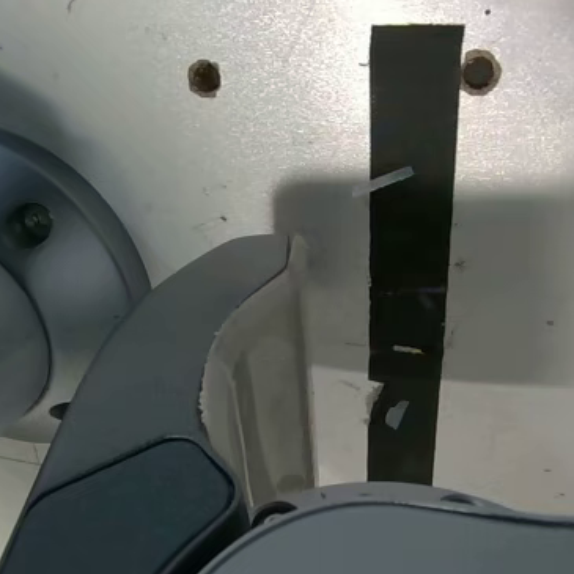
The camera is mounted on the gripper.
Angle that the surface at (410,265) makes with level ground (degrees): 0
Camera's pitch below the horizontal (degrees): 60
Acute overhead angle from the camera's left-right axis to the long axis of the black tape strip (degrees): 87
